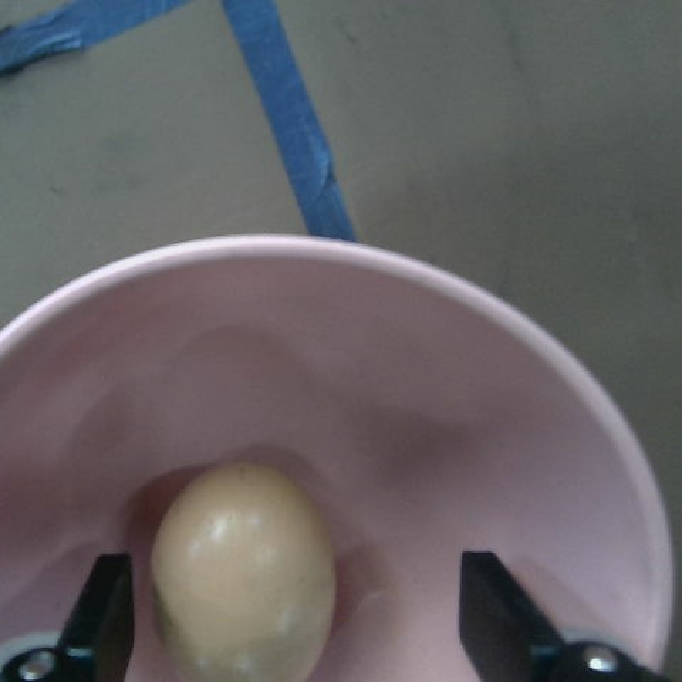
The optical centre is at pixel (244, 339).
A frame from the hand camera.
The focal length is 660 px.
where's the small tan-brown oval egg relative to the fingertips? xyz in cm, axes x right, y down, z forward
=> (-1.2, -1.0, -2.7)
